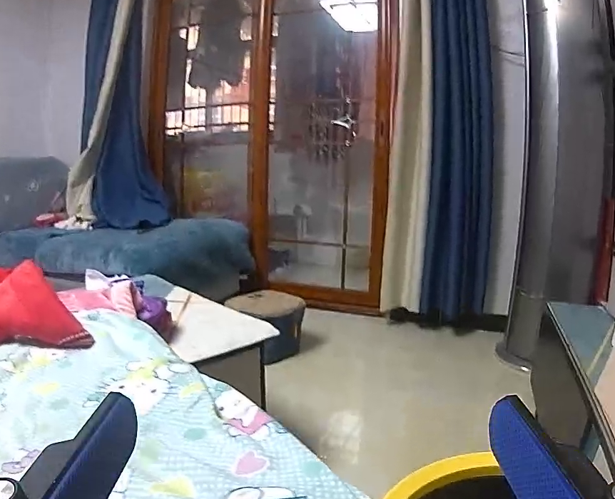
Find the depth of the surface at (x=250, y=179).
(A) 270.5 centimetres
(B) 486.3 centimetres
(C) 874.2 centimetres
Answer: A
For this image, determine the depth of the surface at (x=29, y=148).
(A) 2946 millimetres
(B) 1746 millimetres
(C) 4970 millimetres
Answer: A
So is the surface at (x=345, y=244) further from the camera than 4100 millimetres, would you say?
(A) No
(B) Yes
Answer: A
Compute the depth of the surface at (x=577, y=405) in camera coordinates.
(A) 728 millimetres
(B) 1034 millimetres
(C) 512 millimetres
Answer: A
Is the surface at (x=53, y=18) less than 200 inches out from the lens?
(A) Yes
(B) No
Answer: A
